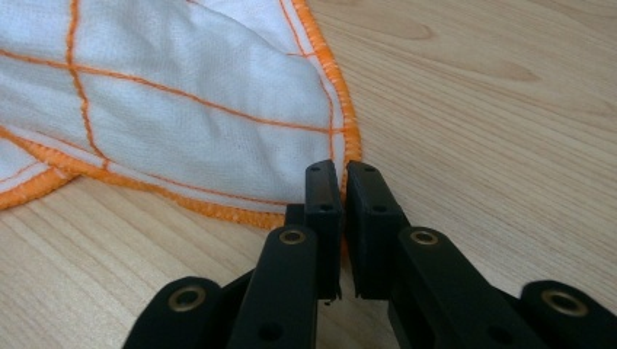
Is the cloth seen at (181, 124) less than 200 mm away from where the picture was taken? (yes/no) yes
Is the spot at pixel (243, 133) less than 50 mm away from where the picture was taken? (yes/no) no
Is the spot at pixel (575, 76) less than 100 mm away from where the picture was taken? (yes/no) no
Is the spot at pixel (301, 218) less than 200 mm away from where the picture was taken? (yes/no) yes
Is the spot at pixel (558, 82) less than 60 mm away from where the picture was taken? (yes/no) no
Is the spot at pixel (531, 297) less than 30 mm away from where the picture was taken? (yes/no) no
